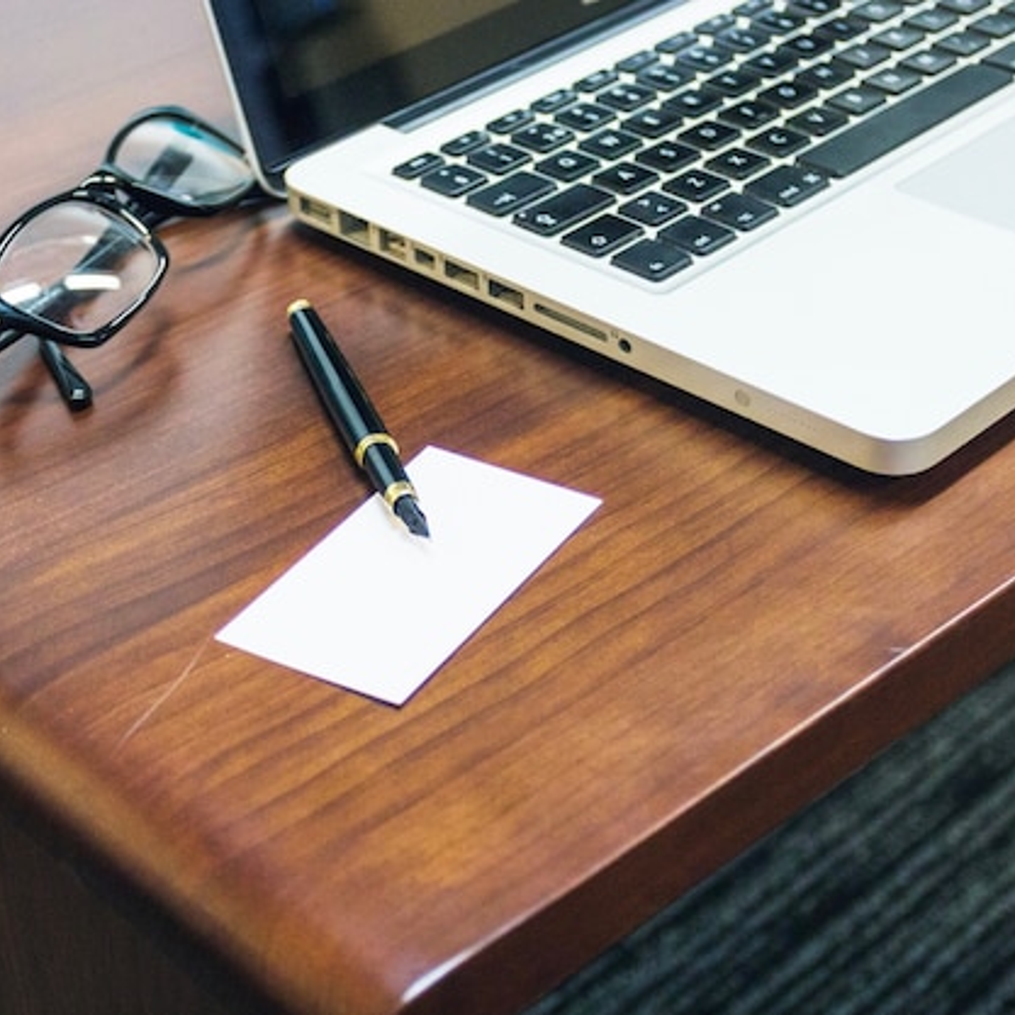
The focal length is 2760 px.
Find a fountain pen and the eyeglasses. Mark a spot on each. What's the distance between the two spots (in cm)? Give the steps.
Fountain pen: pixel (354, 417), depth ≈ 79.1 cm
Eyeglasses: pixel (101, 242), depth ≈ 86.2 cm
Difference across the image ≈ 10.0 cm
Depth difference = 86.2 - 79.1 = 7.1 cm
Total distance = sqrt(difference across the image^2 + depth difference^2) = sqrt(10.0^2 + 7.1^2) = 12.3 cm
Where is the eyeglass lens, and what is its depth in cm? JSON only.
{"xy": [76, 266], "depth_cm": 85.3}
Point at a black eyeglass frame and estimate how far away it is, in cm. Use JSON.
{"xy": [115, 203], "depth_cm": 86.5}
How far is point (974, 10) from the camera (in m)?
0.94
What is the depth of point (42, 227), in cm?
85.5
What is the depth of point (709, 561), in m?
0.74
